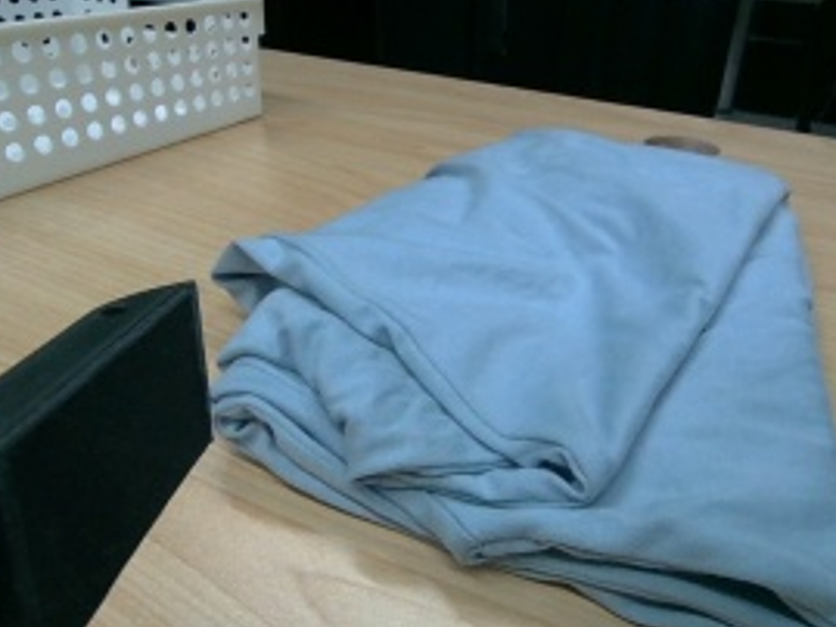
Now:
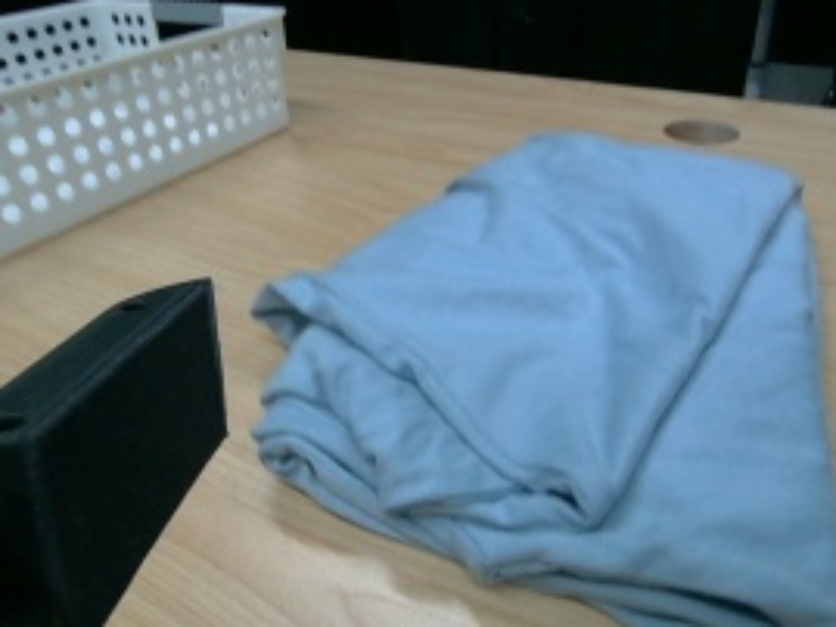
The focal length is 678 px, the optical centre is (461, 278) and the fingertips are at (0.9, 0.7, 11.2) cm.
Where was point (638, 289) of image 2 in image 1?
[629, 273]
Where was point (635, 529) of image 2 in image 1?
[636, 506]
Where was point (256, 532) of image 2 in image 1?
[202, 505]
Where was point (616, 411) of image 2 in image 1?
[612, 386]
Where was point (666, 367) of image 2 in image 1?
[665, 344]
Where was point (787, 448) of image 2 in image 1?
[794, 431]
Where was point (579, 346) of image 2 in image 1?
[568, 324]
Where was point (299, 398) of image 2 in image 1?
[262, 359]
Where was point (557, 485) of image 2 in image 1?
[550, 456]
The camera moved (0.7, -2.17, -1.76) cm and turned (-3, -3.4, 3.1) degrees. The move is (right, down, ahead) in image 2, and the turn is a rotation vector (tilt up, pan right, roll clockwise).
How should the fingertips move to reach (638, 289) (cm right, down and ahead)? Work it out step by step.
Match in image 1: (629, 273)
Lens distortion: small
Without the rotation = (629, 273) rotated by (3, 3.4, -3.1) degrees = (671, 227)
Shift in y = 227 - 289 = -62 px
Pixels from centre = 227 - 278 = -51 px
Depth = (focal length * move down - pixels from centre * move ahead) / shift = (678 * (-2.17) - (-51) * (-1.76)) / (-62) = (-1471.26 - 89.76) / (-62) = -1561.02 / (-62) = 25.2 cm
Right of the camera = (x - centre x) * depth / focal length = (638 - 461) * 25.2 / 678 = 6.6 cm
Down from the camera = (y - centre y) * depth / focal length = (289 - 278) * 25.2 / 678 = 0.4 cm
From the fingertips = (right, down, depth) - fingertips = (6.6, 0.4, 25.2) - (0.9, 0.7, 11.2) = (5.7, -0.3, 14.0) cm
Between the fingers? no
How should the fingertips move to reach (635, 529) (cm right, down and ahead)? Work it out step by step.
Match in image 1: (636, 506)
Lens distortion: small
Without the rotation = (636, 506) rotated by (3, 3.4, -3.1) degrees = (688, 460)
Shift in y = 460 - 529 = -69 px
Pixels from centre = 460 - 278 = 182 px
Depth = (focal length * move down - pixels from centre * move ahead) / shift = (678 * (-2.17) - 182 * (-1.76)) / (-69) = (-1471.26 - (-320.32)) / (-69) = -1150.94 / (-69) = 16.7 cm
Right of the camera = (x - centre x) * depth / focal length = (635 - 461) * 16.7 / 678 = 4.3 cm
Down from the camera = (y - centre y) * depth / focal length = (529 - 278) * 16.7 / 678 = 6.2 cm
From the fingertips = (right, down, depth) - fingertips = (4.3, 6.2, 16.7) - (0.9, 0.7, 11.2) = (3.4, 5.5, 5.5) cm
Between the fingers? no
